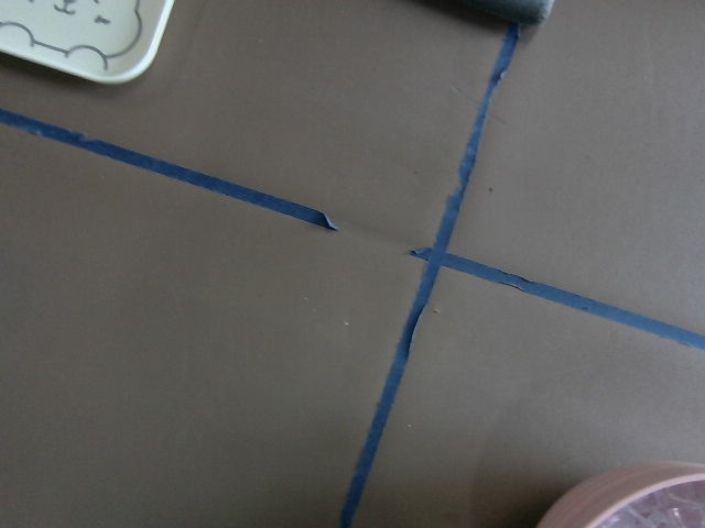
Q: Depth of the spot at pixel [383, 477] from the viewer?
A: I'd estimate 14.1 in.
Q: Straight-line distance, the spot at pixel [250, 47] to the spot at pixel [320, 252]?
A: Somewhere around 6.1 in.
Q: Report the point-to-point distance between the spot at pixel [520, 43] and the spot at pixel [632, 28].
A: Approximately 3.3 in.
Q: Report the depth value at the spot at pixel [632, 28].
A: Somewhere near 14.5 in.
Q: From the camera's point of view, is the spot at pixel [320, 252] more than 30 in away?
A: No
